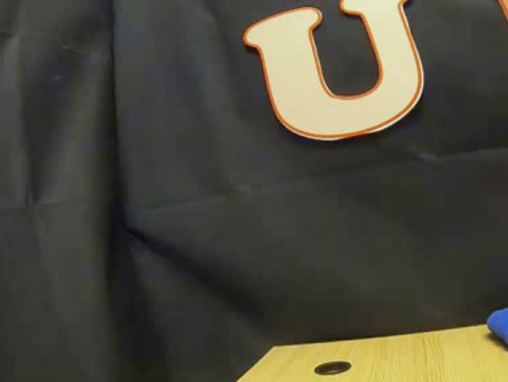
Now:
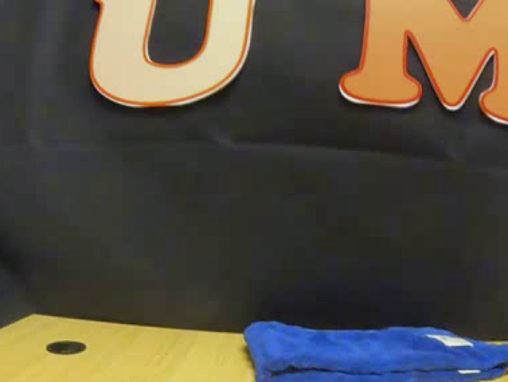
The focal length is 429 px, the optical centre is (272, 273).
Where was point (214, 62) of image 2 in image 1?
[397, 86]
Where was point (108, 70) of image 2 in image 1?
[294, 110]
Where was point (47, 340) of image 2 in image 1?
[310, 365]
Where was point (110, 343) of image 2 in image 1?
[369, 356]
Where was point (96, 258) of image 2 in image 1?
[333, 283]
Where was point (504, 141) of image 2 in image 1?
out of view
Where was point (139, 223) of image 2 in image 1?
[370, 244]
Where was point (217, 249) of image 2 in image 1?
[447, 254]
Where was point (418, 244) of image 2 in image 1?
out of view
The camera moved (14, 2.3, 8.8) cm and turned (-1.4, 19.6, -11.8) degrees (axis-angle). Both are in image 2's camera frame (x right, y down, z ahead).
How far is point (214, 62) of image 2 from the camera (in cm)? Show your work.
Same point in image 1: (397, 86)
Lens distortion: too large to triangulate
Estimated depth ≈ 58.5 cm
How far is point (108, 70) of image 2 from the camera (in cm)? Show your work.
Same point in image 1: (294, 110)
Lens distortion: too large to triangulate
Estimated depth ≈ 60.6 cm
